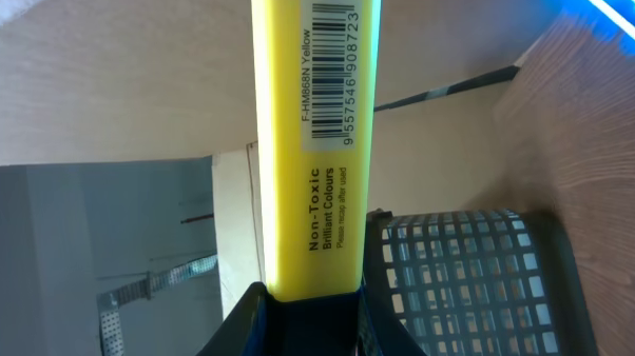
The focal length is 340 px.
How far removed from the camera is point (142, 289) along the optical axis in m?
2.771

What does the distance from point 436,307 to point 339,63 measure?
490 millimetres

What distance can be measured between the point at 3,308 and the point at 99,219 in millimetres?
715

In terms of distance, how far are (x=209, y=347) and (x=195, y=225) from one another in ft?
11.094

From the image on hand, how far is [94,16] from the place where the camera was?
22.5cm

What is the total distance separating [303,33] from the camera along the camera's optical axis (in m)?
0.068

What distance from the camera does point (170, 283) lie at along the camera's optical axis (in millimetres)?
2984

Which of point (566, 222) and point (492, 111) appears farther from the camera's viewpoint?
point (492, 111)

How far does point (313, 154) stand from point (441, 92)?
606mm

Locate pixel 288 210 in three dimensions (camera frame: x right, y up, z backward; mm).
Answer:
(-7, -7, -77)

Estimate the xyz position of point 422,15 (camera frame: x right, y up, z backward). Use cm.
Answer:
(9.4, 14.6, -30.5)

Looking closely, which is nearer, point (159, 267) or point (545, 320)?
point (545, 320)

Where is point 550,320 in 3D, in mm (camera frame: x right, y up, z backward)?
(310, -190, -451)

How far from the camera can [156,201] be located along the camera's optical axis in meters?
2.898

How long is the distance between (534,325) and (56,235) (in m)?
2.728

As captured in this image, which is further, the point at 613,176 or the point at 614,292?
the point at 614,292

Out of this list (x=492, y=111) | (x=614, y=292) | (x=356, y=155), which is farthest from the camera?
(x=492, y=111)

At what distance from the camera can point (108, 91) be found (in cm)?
33.8

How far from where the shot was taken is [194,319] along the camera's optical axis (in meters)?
3.187

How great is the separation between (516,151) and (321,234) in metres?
0.631

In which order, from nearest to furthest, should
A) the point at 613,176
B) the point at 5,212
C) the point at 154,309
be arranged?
the point at 613,176, the point at 5,212, the point at 154,309

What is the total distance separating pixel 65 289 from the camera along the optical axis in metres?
2.307

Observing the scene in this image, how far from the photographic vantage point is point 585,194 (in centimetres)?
35.5
